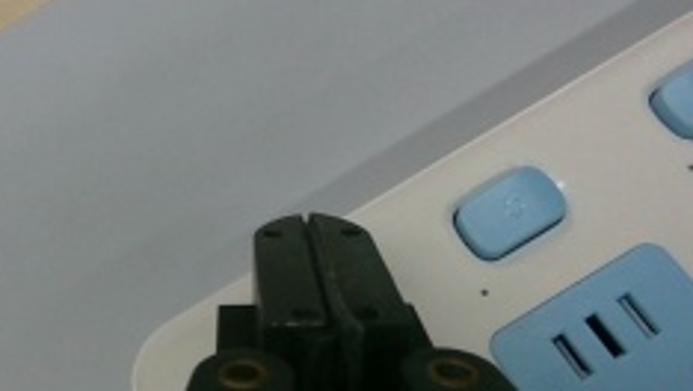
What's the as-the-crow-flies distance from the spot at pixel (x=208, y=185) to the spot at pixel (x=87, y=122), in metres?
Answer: ~0.039 m
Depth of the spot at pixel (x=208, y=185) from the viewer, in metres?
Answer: ~0.156 m
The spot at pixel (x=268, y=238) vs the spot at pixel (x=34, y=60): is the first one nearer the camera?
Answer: yes
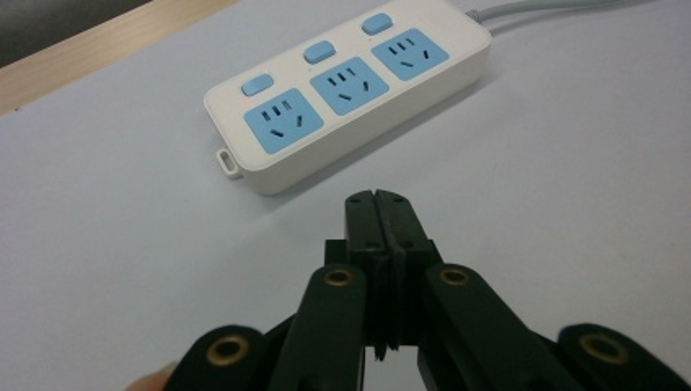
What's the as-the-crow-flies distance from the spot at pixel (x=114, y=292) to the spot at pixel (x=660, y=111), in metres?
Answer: ~0.333 m
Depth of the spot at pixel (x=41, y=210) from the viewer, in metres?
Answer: ~0.211 m
